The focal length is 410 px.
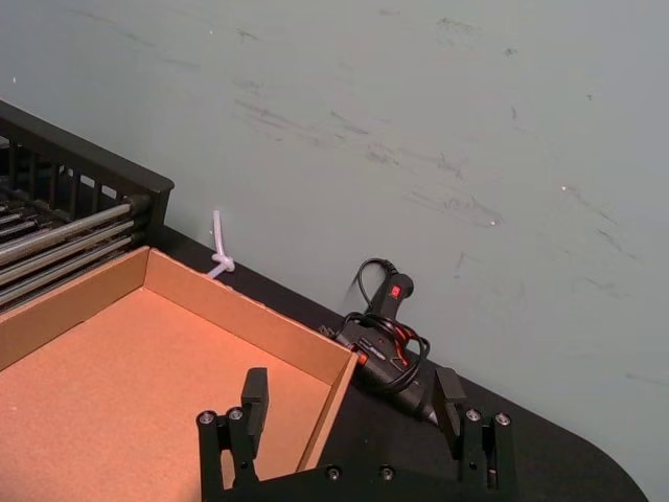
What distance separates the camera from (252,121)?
401 millimetres

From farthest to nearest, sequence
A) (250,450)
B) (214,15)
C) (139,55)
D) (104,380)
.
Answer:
(139,55) > (214,15) > (104,380) > (250,450)

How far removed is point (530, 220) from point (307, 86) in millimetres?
233

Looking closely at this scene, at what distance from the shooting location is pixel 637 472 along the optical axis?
42.1cm

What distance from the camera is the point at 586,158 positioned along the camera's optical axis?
13.12 inches

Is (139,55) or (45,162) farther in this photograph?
(139,55)

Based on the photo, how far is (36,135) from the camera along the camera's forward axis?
0.347 metres

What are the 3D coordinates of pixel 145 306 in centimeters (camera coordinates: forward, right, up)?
(34.2, -15.9, -4.1)

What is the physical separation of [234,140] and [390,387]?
279mm

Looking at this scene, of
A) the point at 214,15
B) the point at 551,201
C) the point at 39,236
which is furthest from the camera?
the point at 214,15

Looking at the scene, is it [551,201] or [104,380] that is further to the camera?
[551,201]

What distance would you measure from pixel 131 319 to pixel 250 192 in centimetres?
17.2

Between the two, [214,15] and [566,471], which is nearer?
[566,471]

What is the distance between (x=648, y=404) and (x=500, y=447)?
1.158ft

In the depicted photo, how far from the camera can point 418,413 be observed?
1.103 ft

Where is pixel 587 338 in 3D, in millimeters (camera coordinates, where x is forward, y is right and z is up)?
(384, 236, -76)

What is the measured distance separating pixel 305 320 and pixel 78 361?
194 millimetres

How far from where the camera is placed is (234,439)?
146mm

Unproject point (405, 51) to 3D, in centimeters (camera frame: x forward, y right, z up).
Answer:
(34.3, 5.7, 17.2)

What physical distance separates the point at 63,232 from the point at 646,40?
16.88 inches

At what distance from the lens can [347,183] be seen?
1.290 feet

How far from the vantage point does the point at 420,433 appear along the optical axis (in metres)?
0.329

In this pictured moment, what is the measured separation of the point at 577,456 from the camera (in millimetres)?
375
